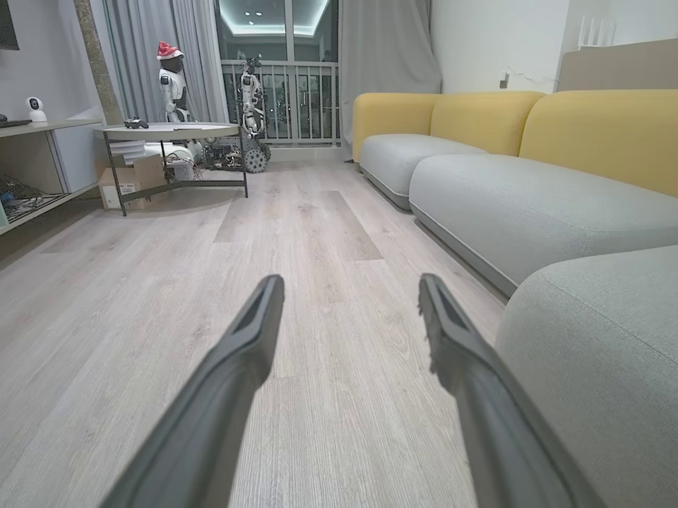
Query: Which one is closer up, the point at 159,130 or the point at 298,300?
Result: point at 298,300
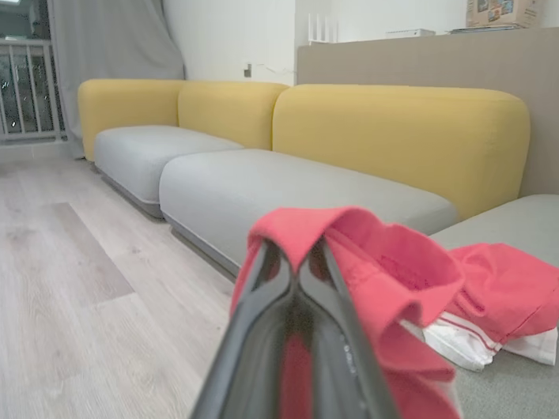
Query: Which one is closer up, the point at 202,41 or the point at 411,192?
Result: point at 411,192
